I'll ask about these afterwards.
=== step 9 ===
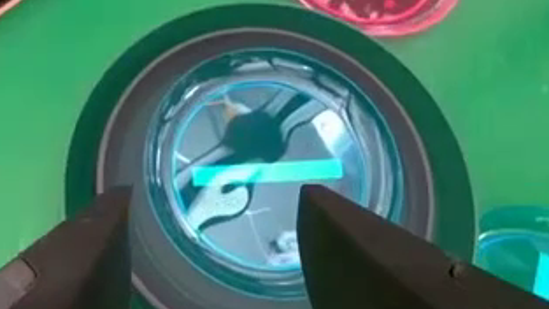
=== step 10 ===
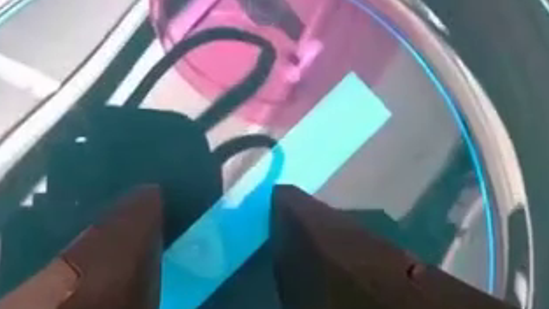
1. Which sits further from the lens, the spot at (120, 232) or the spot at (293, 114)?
the spot at (293, 114)
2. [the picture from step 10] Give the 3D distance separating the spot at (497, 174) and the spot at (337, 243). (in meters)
0.06m
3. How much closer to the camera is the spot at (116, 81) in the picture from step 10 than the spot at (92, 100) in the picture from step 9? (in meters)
0.21m
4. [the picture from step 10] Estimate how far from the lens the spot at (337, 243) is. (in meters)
0.08m
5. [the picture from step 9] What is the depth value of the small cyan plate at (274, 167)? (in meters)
0.35m
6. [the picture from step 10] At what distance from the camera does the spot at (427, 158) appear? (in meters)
0.12m
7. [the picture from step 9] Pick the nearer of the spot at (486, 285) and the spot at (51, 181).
the spot at (486, 285)
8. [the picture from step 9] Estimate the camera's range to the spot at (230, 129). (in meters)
0.35m
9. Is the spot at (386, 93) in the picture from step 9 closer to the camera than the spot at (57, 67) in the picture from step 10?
no
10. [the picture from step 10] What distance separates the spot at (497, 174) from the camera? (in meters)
0.13m
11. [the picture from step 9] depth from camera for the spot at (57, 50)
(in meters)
0.36m
